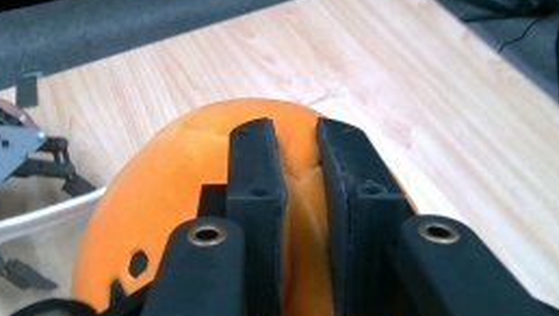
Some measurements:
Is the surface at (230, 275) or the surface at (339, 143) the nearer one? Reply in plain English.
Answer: The surface at (230, 275) is closest.
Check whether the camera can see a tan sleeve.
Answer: No
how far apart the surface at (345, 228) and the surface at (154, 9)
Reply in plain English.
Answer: Around 149.8 centimetres.
